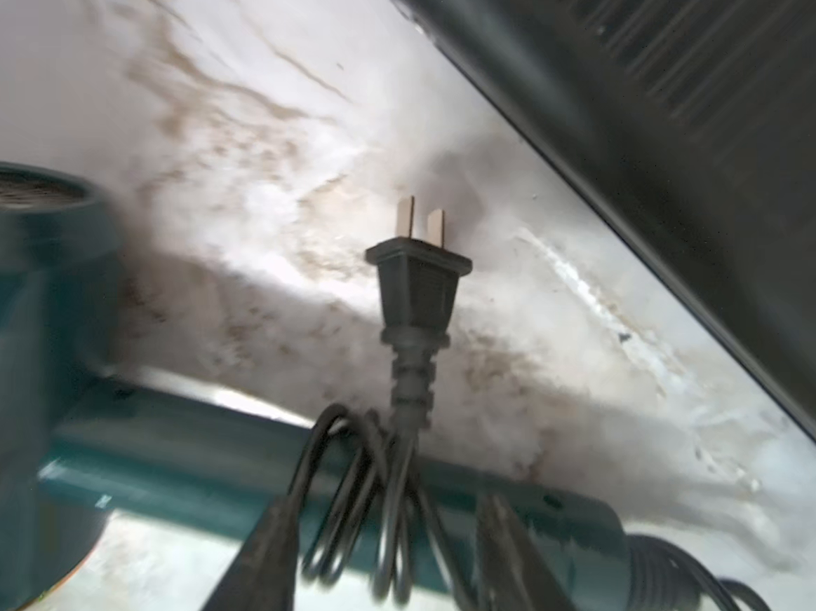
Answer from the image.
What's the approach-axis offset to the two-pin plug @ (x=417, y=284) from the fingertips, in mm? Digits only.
44
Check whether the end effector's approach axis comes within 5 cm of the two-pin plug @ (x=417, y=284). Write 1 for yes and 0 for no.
1
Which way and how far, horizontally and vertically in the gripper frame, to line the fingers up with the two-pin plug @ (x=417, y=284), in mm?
7 to the right, 26 up
